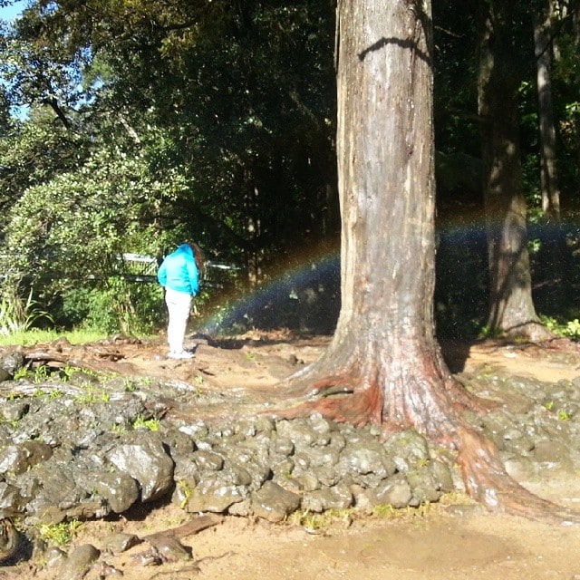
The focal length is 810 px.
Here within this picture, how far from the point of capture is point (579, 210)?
17406mm

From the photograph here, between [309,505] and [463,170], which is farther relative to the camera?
[463,170]

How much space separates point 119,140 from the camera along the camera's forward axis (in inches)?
634

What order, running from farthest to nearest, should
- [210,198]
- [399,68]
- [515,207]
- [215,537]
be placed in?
[210,198] → [515,207] → [399,68] → [215,537]

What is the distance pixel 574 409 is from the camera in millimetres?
8930

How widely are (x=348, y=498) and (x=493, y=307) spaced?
728 cm

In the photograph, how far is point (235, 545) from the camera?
6.34 metres

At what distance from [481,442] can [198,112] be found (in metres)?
8.40

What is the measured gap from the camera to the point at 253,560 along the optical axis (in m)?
6.09

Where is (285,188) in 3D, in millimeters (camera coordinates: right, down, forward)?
(-86, -2141, 17203)

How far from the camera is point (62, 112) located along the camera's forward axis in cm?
1844

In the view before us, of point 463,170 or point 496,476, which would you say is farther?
point 463,170

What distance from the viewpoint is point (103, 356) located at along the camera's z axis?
358 inches

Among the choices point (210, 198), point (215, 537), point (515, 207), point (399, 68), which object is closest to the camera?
point (215, 537)

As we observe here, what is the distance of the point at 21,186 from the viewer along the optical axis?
18.5 metres

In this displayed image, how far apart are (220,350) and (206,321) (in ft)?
24.4

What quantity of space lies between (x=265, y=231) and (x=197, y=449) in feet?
34.9

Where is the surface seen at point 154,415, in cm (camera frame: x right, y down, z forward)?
(-122, 113, 732)

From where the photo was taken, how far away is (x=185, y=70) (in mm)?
13742

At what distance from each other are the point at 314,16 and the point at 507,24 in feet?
10.4

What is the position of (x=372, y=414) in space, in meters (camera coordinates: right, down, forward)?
(0.81, 1.21, 7.91)

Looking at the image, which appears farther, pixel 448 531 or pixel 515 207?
pixel 515 207

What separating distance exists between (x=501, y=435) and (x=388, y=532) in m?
1.98
